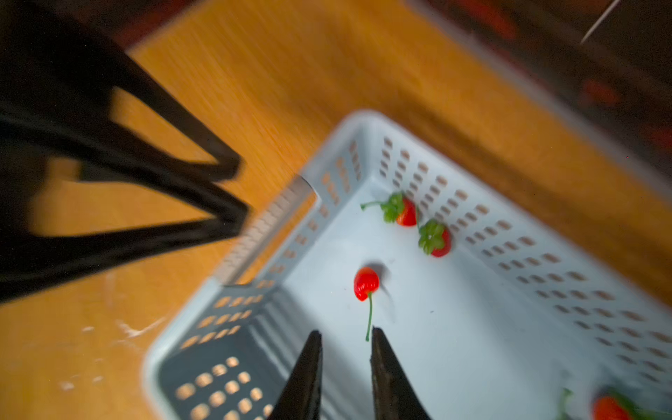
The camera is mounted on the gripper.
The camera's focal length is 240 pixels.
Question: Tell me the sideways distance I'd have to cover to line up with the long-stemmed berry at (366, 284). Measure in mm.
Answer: Estimate: 24 millimetres to the right.

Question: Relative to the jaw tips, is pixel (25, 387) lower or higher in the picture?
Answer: Pixel (25, 387) is lower in the picture.

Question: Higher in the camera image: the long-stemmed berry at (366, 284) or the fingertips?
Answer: The long-stemmed berry at (366, 284) is higher in the camera image.

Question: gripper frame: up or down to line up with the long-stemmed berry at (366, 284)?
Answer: You'd move down.

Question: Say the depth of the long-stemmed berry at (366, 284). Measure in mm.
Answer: Approximately 203 millimetres.

